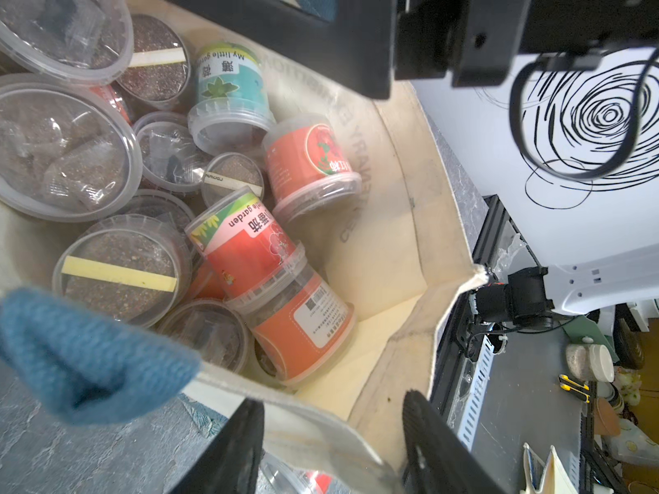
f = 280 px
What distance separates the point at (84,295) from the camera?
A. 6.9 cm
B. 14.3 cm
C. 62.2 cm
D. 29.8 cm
B. 14.3 cm

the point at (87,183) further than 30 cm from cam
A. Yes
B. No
B. No

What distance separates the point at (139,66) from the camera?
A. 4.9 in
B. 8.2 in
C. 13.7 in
B. 8.2 in

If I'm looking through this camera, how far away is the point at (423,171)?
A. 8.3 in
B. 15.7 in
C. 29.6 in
A. 8.3 in

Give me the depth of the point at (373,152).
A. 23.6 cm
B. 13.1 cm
A. 23.6 cm

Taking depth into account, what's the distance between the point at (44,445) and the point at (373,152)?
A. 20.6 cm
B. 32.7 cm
B. 32.7 cm

